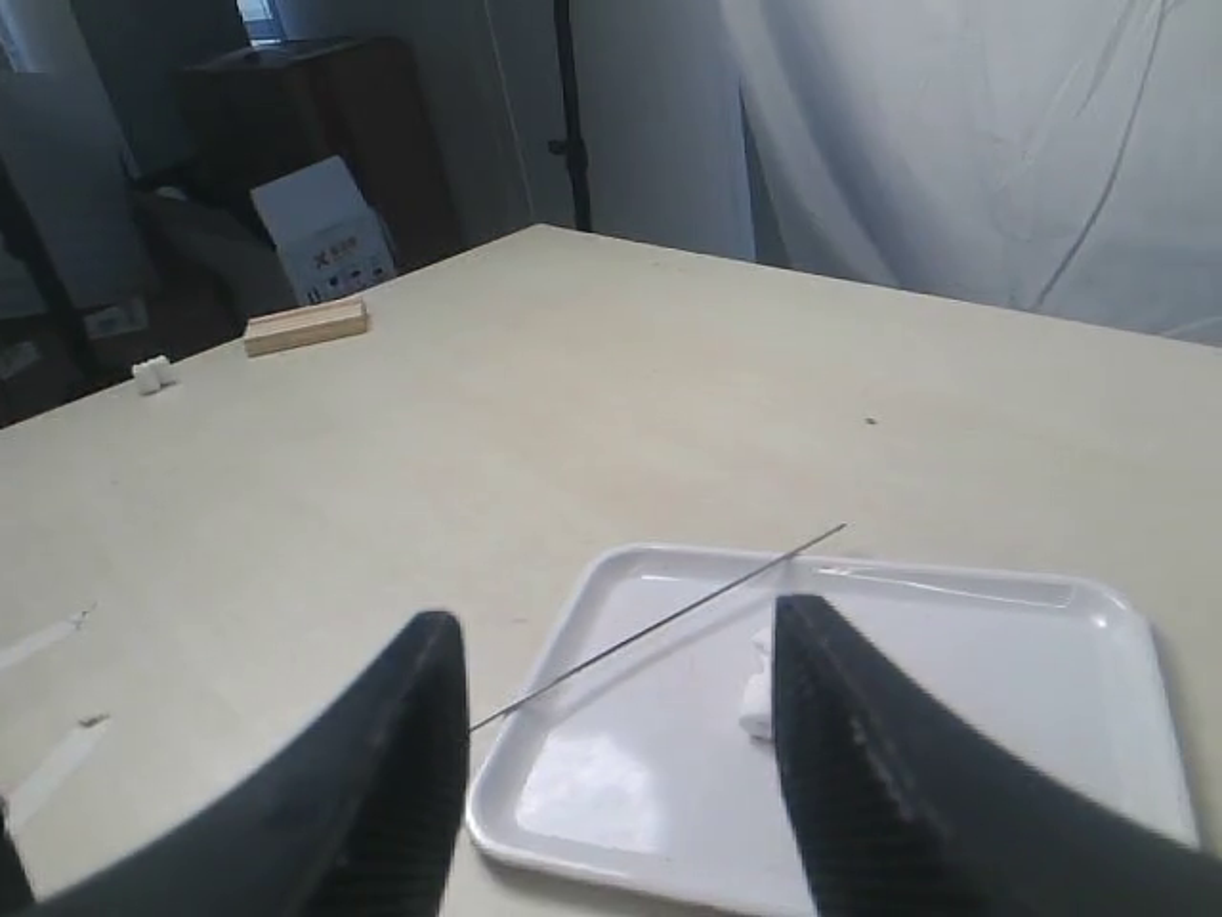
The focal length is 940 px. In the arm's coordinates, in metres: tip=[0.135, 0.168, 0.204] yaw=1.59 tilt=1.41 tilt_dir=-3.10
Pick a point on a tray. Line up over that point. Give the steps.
Tray: pixel (1047, 688)
Where the gripper would land: below the image
Error right in the image ≈ 0.153 m
Error up in the image ≈ 0.197 m
Image right, in the arm's axes = (cos(yaw), sin(yaw)) = (cos(1.59), sin(1.59)) = (-0.019, 1.000)
Image up, in the arm's axes = (-sin(yaw), cos(yaw)) = (-1.000, -0.019)
Move = error right * image right + error up * image up = 0.153 * (-0.019, 1.000) + 0.197 * (-1.000, -0.019) = (-0.200, 0.149) m
Target = tip + move = (0.135, 0.168) + (-0.200, 0.149) = (-0.065, 0.317) m
Length of the move = sqrt((-0.200)^2 + 0.149^2) = 0.249 m
Already lined up (within 0.02 m)? 0.249 >= 0.02, so no
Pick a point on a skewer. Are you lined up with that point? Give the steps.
Skewer: pixel (688, 608)
Where the gripper would land: below the image
Error right in the image ≈ 0.009 m
Error up in the image ≈ 0.276 m
Image right, in the arm's axes = (cos(yaw), sin(yaw)) = (cos(1.59), sin(1.59)) = (-0.019, 1.000)
Image up, in the arm's axes = (-sin(yaw), cos(yaw)) = (-1.000, -0.019)
Move = error right * image right + error up * image up = 0.009 * (-0.019, 1.000) + 0.276 * (-1.000, -0.019) = (-0.276, 0.004) m
Target = tip + move = (0.135, 0.168) + (-0.276, 0.004) = (-0.141, 0.172) m
Length of the move = sqrt((-0.276)^2 + 0.004^2) = 0.276 m
Lined up (within 0.02 m)? 0.276 >= 0.02, so no
